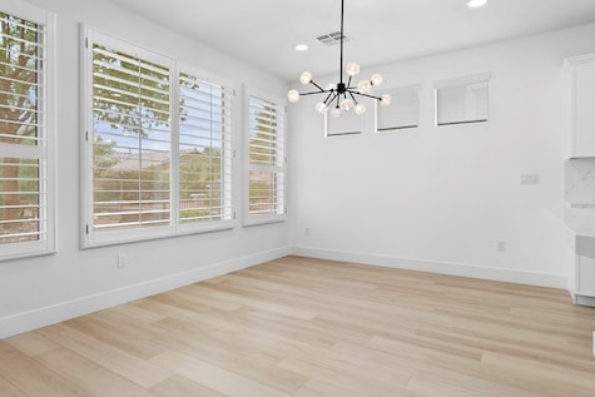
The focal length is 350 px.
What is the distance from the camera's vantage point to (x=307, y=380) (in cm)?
207

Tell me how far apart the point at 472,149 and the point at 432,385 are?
3.23m

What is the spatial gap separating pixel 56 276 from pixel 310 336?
2.11m

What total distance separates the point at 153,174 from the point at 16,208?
1.21 metres

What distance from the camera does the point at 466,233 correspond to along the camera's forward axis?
4523 mm

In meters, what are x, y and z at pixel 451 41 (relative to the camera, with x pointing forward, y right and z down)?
(4.24, 1.79, -1.84)

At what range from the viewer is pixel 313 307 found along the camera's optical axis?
333 centimetres

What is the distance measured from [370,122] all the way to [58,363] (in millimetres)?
4446

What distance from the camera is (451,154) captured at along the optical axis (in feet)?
15.1

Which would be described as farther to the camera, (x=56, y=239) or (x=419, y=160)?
(x=419, y=160)

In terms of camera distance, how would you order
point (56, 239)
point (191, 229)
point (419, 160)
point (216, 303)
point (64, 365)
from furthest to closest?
point (419, 160)
point (191, 229)
point (216, 303)
point (56, 239)
point (64, 365)

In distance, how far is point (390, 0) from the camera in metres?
3.25

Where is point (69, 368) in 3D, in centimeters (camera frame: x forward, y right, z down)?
(211, -140, 105)

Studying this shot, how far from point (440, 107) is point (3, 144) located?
4645mm

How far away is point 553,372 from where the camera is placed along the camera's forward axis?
2.22 m

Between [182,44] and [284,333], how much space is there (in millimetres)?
3221

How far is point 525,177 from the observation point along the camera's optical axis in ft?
13.8

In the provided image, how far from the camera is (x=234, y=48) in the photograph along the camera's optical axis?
171 inches

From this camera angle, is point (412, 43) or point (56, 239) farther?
point (412, 43)

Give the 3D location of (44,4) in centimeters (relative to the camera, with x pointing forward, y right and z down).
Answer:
(272, -203, -156)

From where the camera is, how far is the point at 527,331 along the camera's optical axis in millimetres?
2860

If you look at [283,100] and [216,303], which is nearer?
[216,303]

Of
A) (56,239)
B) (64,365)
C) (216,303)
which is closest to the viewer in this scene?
(64,365)
